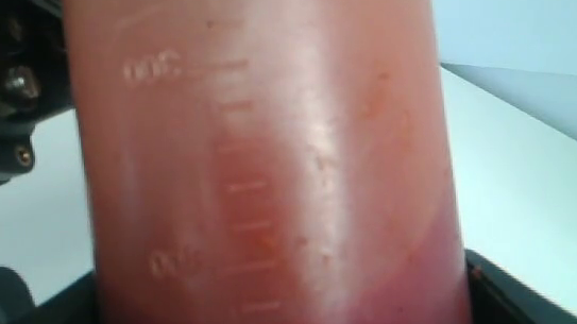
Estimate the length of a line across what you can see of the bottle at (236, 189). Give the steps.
True size ~ 6.0 cm
Opposite edges: (91, 208), (450, 163)
Size in the image = sqrt((450 - 91)**2 + (208 - 163)**2) = 362 px
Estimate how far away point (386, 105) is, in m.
0.078
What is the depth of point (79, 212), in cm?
34.2
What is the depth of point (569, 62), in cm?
35.0
